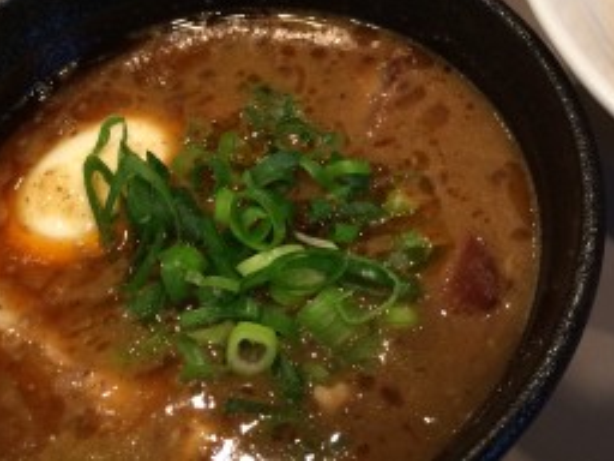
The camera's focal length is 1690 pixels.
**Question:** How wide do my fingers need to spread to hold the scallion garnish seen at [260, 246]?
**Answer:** roughly 3.1 inches

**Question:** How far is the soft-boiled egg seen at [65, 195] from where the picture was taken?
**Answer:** roughly 15.0 inches

